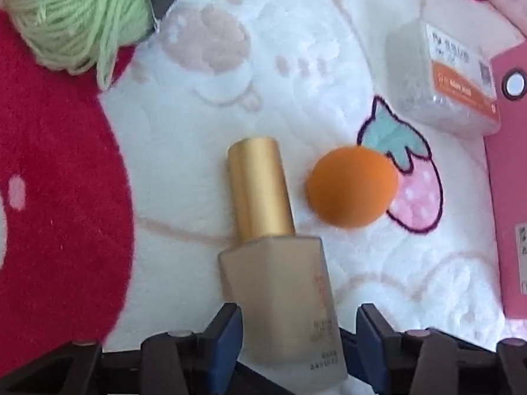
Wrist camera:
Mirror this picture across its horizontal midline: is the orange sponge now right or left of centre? right
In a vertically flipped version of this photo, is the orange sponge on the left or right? right
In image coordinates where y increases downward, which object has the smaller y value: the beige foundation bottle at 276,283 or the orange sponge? the orange sponge
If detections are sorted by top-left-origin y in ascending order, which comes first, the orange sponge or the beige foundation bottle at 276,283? the orange sponge
